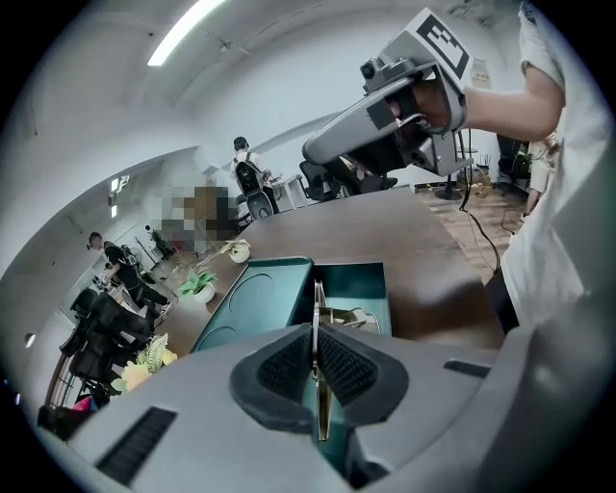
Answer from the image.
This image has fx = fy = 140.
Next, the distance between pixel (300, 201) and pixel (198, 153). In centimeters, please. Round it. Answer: 234
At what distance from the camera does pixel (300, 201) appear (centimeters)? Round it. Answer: 275
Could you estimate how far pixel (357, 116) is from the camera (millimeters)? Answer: 82
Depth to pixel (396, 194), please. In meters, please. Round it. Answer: 0.49
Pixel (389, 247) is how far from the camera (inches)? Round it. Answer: 12
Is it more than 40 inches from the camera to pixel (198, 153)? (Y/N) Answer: Y
